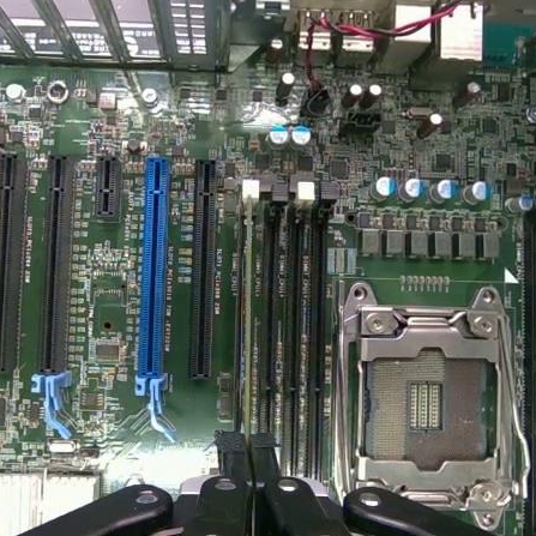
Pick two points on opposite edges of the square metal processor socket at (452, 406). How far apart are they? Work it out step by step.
Actual size ≈ 7.8 cm
Endpoints: (338, 402), (519, 409)
Size in pixels = sqrt((519 - 338)^2 + (409 - 402)^2) = 181 px
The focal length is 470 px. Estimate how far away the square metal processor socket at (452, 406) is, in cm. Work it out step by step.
Distance from the camera = focal length * actual size / size in pixels = 470 * 7.8 / 181 = 20.3 cm
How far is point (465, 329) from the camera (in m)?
0.198
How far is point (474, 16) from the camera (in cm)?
17.9
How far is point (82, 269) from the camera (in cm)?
20.0
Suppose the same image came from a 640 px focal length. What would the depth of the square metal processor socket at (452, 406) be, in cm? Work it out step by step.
Distance from the camera = focal length * actual size / size in pixels = 640 * 7.8 / 181 = 27.6 cm
